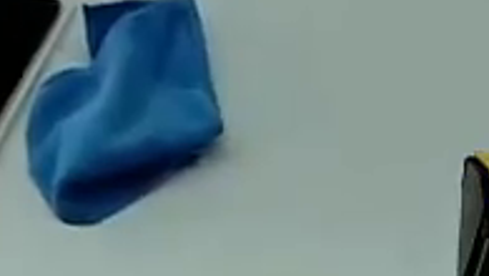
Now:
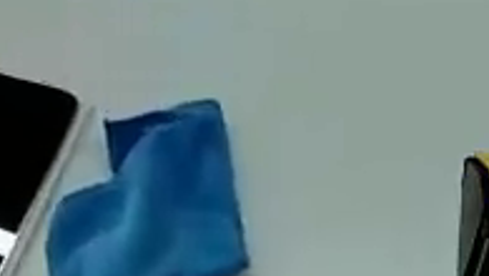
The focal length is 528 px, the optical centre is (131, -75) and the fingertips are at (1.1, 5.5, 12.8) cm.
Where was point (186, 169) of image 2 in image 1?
[161, 45]
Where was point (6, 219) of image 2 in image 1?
out of view
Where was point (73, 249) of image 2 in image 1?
[52, 127]
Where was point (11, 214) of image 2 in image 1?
out of view
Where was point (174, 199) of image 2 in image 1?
[149, 72]
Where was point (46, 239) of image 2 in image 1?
[25, 125]
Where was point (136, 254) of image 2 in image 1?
[112, 118]
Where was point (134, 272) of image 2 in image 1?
[110, 134]
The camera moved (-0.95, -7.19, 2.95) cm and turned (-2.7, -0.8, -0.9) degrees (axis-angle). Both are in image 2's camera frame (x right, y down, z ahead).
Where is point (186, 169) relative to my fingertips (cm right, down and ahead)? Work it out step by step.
Match in image 1: (161, 45)
Lens distortion: too large to triangulate
Depth ≈ 24.9 cm
Right of the camera ≈ 2.8 cm
Down from the camera ≈ 12.5 cm
Offset = (right, down, depth) − fingertips = (2.8, 12.5, 24.9) − (1.1, 5.5, 12.8) = (1.7, 7.0, 12.1) cm
Would the fingertips close on that exact spot? no
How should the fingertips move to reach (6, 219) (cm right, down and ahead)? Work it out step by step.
Match in image 1: out of view, so can't triangulate
Depth ≈ 24.8 cm
Right of the camera ≈ -6.8 cm
Down from the camera ≈ 15.9 cm
Offset = (right, down, depth) − fingertips = (-6.8, 15.9, 24.8) − (1.1, 5.5, 12.8) = (-7.9, 10.4, 12.0) cm
Would the fingertips close on that exact spot? no
